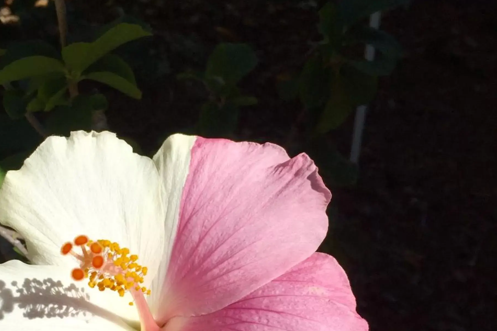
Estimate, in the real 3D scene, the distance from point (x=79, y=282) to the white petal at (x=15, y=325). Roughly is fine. 3 cm.
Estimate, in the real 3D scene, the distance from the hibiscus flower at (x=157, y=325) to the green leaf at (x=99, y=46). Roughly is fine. 12 cm.
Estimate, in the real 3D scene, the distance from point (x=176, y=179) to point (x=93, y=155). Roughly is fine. 3 cm.
